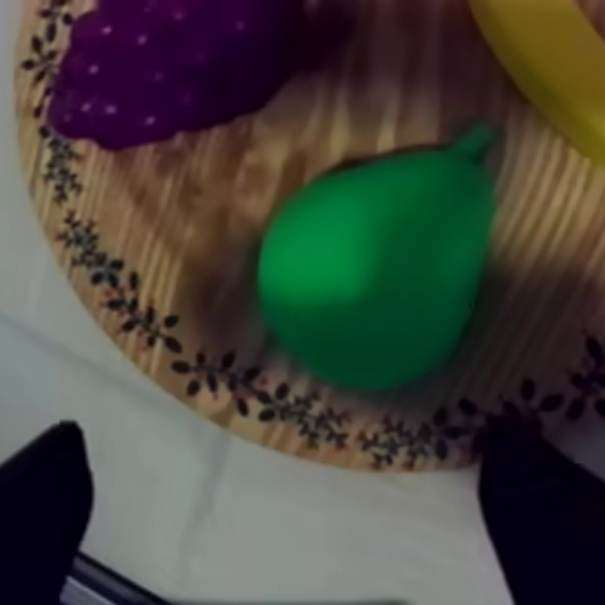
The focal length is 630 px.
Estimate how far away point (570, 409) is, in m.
0.197
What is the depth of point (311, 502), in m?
0.255
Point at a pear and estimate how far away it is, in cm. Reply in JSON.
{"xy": [380, 266], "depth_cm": 16.5}
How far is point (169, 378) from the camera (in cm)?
25.2
